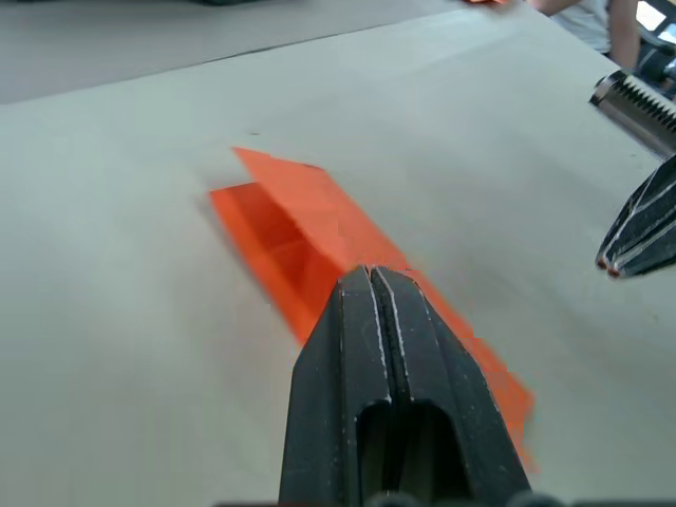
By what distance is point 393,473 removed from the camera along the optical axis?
0.204 ft

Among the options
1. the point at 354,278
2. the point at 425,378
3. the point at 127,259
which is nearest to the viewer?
the point at 425,378

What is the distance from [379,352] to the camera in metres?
0.07

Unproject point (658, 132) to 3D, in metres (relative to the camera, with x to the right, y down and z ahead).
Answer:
(0.128, -0.048, 0.166)

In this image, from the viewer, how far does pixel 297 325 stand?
16.8 centimetres

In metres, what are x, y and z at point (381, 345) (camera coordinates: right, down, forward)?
(0.007, 0.015, 0.066)

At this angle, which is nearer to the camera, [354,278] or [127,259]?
[354,278]

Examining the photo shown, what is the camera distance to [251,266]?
179 mm

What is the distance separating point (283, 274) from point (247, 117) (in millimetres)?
116

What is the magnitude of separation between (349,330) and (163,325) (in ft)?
0.35

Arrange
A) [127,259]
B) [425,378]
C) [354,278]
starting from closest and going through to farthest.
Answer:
1. [425,378]
2. [354,278]
3. [127,259]

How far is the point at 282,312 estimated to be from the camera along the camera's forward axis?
170mm

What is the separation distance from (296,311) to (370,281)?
9.4 cm

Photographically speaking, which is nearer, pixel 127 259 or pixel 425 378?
pixel 425 378

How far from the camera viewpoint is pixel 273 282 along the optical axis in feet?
0.58

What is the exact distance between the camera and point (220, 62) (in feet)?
0.91

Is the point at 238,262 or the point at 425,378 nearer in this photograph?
the point at 425,378

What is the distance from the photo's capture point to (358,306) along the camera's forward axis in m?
0.07

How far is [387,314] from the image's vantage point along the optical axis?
73mm

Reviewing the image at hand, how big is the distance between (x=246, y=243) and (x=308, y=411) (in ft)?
0.43

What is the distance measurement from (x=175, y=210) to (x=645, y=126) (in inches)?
7.96

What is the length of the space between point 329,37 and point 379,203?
19.4cm

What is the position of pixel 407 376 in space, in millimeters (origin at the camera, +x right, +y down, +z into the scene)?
(10, 18, 61)
